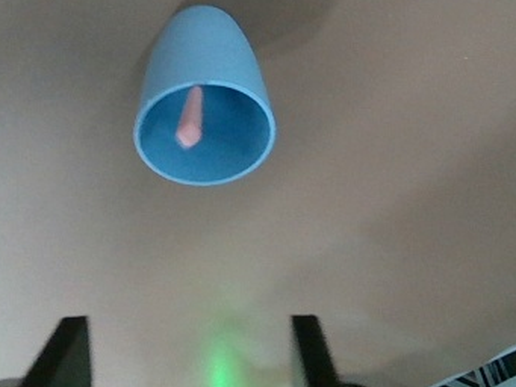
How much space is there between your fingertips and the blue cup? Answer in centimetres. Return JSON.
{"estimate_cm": 19.0}

